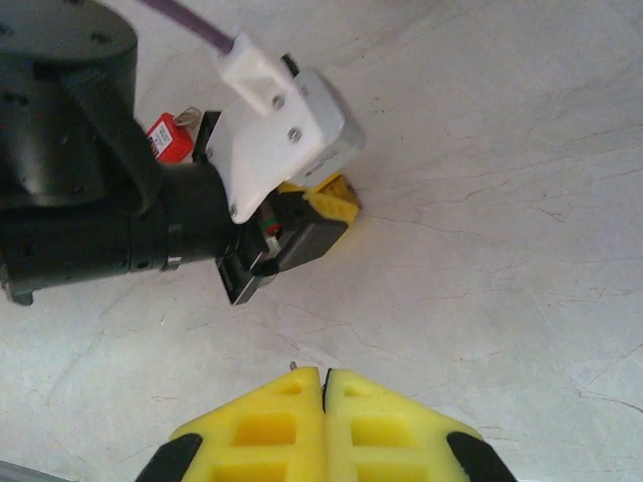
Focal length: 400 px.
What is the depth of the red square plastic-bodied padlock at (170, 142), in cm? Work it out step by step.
Physical span ≈ 4.2 cm
Edges: (153, 126), (184, 156)
Span in pixels = √((184 - 153)² + (156 - 126)²) = 43 px
Depth = focal length × physical span / span in pixels = 400 × 4.2 / 43 = 39.1 cm
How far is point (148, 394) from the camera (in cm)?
37.1
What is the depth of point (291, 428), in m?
0.071
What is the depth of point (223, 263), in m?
0.239
